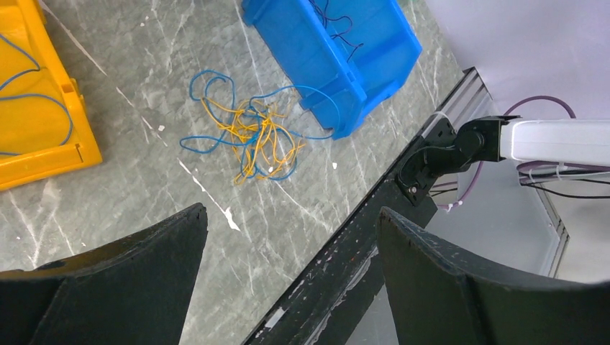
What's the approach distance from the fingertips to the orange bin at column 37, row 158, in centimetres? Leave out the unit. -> 9.1
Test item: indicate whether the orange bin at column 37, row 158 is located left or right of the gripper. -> left
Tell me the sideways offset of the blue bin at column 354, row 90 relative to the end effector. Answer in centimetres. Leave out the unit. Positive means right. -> 6.3
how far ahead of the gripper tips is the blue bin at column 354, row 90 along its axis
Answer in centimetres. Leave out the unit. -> 22.3
